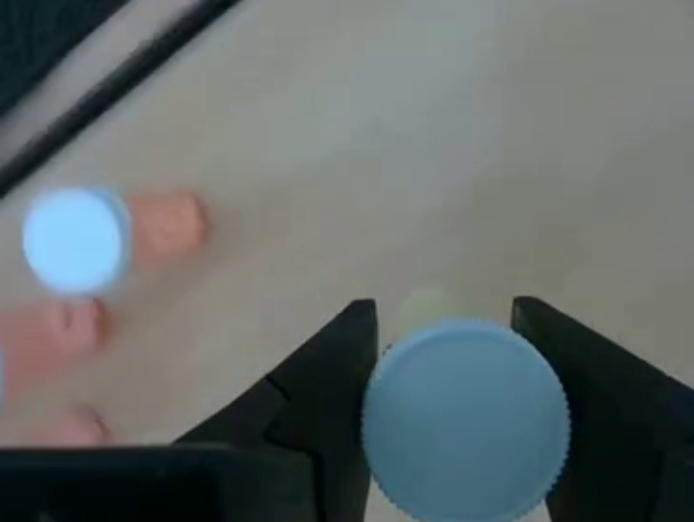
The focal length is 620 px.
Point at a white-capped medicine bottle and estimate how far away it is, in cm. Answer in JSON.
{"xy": [465, 426], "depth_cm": 7.7}
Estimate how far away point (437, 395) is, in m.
0.077
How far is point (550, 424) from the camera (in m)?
0.076
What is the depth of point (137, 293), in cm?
21.7
